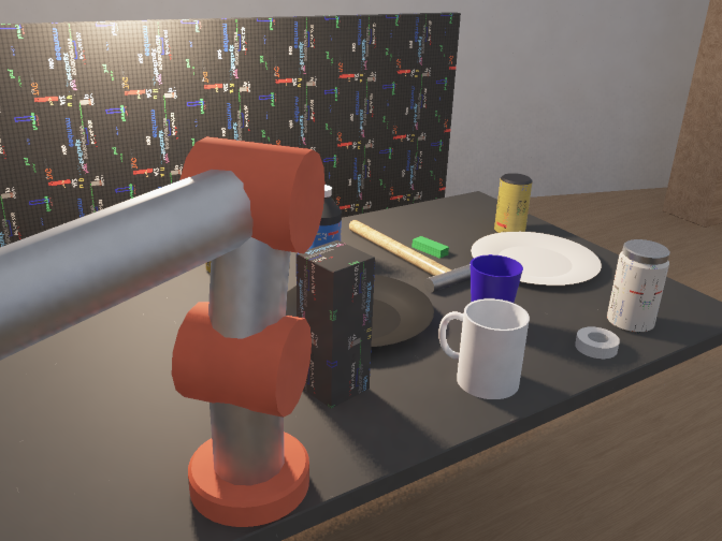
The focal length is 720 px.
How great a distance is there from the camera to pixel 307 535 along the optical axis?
1.756 m

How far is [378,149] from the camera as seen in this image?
5.714 feet

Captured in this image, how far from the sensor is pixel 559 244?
1461 millimetres

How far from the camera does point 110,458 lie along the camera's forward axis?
2.816 ft

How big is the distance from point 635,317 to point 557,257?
296 mm

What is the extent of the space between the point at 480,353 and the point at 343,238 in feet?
1.897

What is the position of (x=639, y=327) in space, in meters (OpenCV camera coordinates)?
(0.451, 0.093, 1.152)

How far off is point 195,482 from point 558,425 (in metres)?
1.613

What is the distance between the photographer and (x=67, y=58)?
1.299 m

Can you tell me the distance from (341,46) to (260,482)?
107.9cm

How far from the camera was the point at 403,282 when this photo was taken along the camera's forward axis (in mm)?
1249

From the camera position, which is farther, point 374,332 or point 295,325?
point 374,332

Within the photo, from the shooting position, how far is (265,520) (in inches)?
30.09

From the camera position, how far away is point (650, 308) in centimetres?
113.9

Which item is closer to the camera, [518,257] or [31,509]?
[31,509]

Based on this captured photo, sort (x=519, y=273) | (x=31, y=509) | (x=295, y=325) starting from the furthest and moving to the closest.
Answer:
(x=519, y=273) → (x=31, y=509) → (x=295, y=325)

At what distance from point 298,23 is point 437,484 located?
1216 millimetres

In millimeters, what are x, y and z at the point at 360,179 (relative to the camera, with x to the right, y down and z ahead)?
(-1, -220, 1747)

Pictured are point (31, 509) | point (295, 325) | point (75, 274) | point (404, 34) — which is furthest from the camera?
point (404, 34)

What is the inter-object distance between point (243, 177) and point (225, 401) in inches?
8.95

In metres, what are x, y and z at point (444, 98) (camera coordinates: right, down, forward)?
(0.207, -0.429, 1.789)

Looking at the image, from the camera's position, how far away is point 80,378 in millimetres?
1005
